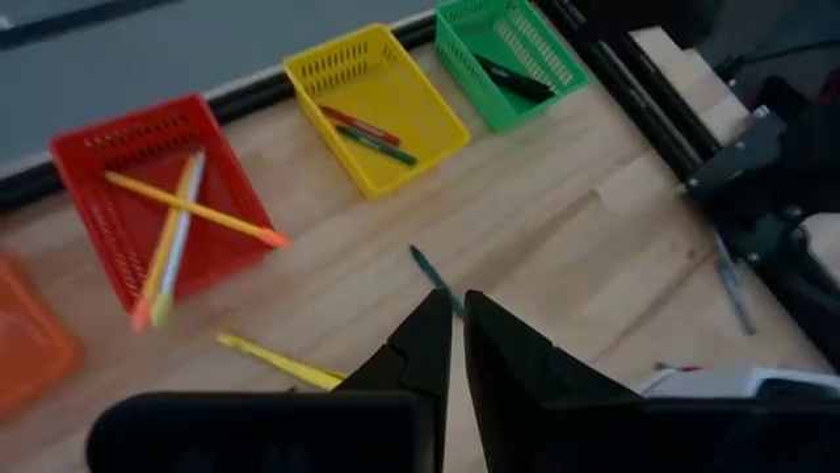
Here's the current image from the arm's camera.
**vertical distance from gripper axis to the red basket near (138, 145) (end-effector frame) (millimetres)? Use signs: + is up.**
10

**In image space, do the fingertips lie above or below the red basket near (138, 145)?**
below

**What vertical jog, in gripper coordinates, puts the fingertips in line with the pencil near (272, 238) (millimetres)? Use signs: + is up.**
-51

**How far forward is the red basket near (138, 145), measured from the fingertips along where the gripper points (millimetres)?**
259

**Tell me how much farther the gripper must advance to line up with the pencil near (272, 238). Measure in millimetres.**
200

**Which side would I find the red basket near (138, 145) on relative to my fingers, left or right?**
left

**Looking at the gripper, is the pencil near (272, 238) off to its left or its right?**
left

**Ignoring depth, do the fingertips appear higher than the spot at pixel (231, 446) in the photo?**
yes

